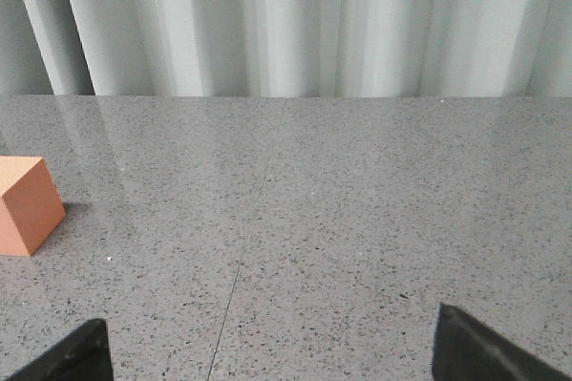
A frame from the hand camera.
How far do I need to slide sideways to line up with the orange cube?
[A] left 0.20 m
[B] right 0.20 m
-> [A] left 0.20 m
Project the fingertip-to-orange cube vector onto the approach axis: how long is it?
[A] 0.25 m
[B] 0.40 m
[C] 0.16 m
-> [A] 0.25 m
